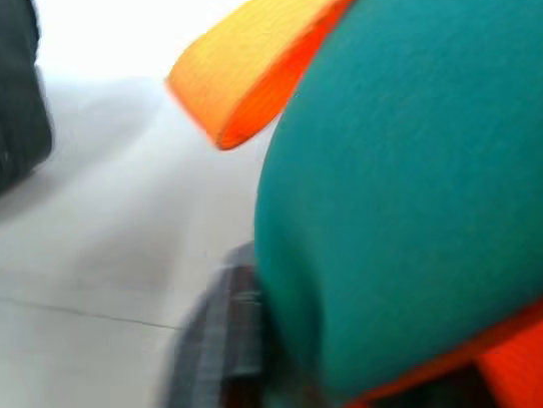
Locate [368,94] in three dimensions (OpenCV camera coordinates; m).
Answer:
(0.014, -0.015, 0.056)

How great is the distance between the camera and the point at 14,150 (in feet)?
0.86

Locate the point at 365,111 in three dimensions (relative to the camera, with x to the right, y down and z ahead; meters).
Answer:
(0.013, -0.013, 0.056)

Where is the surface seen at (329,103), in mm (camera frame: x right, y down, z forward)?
(9, -15, 60)

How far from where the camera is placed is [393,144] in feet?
0.18

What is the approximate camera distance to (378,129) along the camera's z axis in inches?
2.18

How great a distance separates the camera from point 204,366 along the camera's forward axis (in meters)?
0.06

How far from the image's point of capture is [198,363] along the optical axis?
6.1 centimetres

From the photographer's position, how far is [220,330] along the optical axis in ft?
0.21

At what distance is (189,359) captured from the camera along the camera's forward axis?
63mm

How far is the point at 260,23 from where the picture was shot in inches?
2.41

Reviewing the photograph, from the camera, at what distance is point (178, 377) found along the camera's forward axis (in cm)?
6.2
